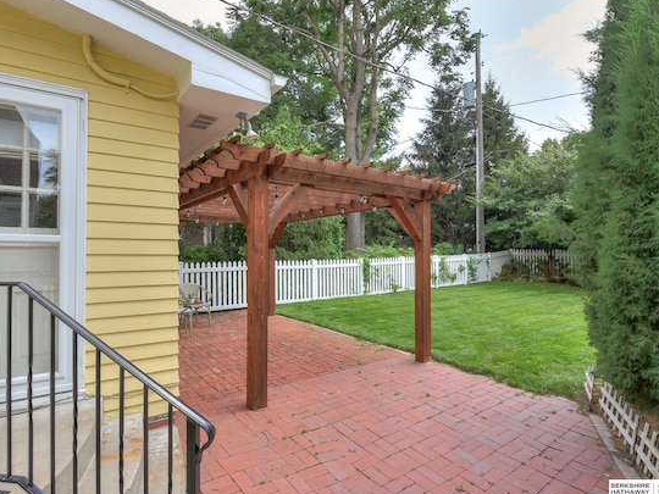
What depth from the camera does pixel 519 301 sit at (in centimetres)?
973

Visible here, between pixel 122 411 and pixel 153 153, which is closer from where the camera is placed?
pixel 122 411

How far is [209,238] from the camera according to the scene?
1546 cm

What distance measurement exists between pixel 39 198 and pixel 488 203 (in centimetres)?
1496

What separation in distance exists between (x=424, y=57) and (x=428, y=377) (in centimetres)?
1395

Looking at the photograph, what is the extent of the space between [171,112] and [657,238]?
3622 millimetres

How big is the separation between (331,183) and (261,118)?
1196 cm

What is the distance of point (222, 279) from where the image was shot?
876 cm

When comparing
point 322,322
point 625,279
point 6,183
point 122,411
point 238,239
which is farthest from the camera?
point 238,239

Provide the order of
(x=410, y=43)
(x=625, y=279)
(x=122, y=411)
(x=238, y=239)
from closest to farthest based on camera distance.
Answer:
(x=122, y=411), (x=625, y=279), (x=238, y=239), (x=410, y=43)

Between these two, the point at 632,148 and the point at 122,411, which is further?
the point at 632,148

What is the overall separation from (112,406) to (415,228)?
4082 mm

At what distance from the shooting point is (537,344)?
576 centimetres

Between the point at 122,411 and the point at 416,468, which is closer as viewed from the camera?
the point at 122,411

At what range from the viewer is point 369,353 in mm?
5400

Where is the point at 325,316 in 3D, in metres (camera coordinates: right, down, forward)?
(-0.11, 1.49, 7.91)

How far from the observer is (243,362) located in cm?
490

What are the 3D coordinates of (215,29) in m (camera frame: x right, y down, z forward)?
(-4.80, -9.09, 14.90)

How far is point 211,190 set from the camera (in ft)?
14.5

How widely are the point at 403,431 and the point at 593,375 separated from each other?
1.91 metres

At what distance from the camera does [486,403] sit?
147 inches

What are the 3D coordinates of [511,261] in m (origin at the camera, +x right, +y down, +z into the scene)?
(7.43, 0.59, 15.53)

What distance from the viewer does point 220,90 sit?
298cm
